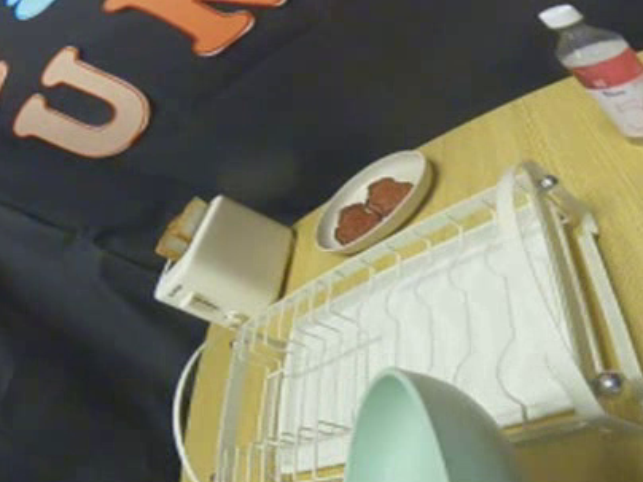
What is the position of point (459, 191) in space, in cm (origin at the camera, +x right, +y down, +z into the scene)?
(15.0, -6.6, 57.5)

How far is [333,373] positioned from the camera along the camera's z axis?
1.782 ft

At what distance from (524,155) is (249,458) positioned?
0.506 meters

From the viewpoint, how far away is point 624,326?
11.55 inches

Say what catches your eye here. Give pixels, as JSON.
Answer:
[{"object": "white wire dish rack", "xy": [417, 325]}]

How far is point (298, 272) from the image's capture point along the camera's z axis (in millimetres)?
759

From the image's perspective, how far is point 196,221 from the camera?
748mm

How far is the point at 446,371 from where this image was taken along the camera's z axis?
41.5 centimetres

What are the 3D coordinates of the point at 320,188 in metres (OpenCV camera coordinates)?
(-0.005, -0.103, 0.901)

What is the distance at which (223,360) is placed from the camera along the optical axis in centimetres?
80.4

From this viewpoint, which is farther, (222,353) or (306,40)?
(222,353)

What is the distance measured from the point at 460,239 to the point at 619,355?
0.233 metres

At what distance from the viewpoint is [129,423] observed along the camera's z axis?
1071 mm

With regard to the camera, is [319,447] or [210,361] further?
[210,361]

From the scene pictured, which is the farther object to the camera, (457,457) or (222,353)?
(222,353)

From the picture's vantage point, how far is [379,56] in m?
0.691

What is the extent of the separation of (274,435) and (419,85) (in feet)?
1.829

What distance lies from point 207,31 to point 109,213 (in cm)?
49.6
